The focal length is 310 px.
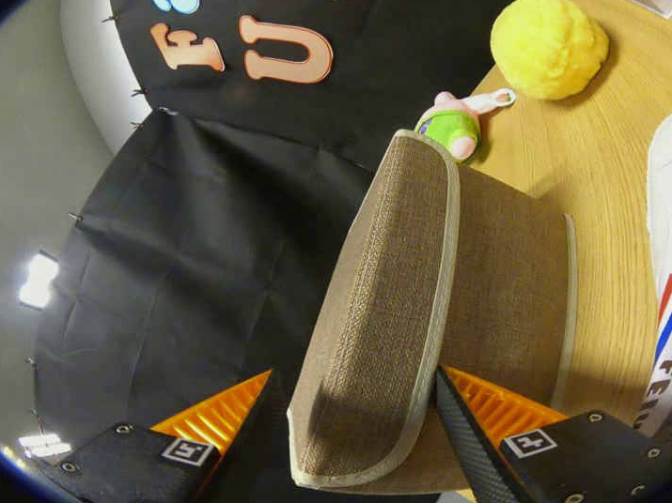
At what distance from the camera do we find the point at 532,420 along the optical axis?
77mm

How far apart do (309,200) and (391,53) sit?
0.643m

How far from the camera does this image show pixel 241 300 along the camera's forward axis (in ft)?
3.186

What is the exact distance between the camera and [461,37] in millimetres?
497

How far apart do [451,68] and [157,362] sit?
53.77 inches

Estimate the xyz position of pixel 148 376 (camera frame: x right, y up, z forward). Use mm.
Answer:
(-677, -509, 863)

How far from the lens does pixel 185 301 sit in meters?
0.963

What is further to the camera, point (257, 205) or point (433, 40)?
point (257, 205)

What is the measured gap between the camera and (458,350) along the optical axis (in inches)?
5.83

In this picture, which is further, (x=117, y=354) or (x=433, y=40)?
(x=117, y=354)

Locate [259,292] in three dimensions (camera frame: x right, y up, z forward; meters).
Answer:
(-0.251, -0.153, 0.984)

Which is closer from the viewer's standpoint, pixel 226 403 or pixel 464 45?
pixel 226 403

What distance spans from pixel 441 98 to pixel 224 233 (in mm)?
850

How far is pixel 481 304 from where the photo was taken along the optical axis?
0.523 ft

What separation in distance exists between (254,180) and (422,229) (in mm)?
1077

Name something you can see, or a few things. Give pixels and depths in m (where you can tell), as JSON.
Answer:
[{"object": "yellow fuzzy ball", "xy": [546, 45]}, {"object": "small pink-and-green plush toy", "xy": [452, 126], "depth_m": 0.421}, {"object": "brown fabric storage box lid", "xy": [394, 312], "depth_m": 0.130}, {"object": "wooden table", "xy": [591, 180], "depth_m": 0.193}]

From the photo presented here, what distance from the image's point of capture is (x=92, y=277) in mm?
981

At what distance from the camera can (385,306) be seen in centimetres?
13.0
